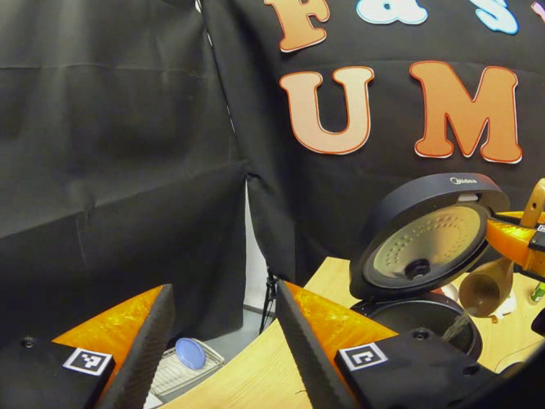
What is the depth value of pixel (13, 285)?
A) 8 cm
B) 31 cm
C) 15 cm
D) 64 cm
B)
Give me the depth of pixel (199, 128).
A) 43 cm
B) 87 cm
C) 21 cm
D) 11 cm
B)
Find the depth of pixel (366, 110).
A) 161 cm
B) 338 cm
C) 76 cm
C)
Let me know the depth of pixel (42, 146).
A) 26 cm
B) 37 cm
B)
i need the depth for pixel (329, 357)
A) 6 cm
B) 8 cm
B)
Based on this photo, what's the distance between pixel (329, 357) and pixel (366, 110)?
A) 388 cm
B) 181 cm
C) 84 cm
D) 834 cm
C)
